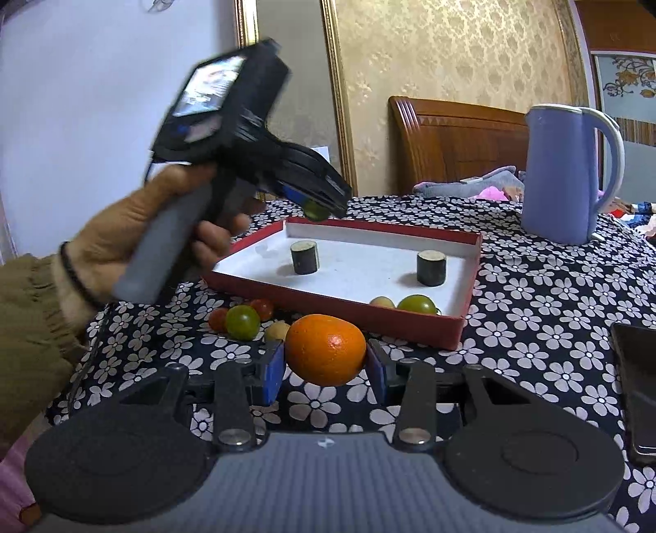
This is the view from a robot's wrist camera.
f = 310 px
ok so the orange and the green tomato at (242, 319), which one is further away from the camera in this shot
Answer: The green tomato.
Would the orange make it through a 20 millimetres-wide passage? (yes/no)
Answer: No.
Ignore everything else; how wide is the green tomato at (242, 319)?
Answer: About 33 millimetres.
What depth would a depth sensor at the camera report for the blue jug?
Answer: About 378 millimetres.
Work out how far the small yellow fruit at (383, 302) is from the camera's viewpoint.
Answer: About 261 millimetres.
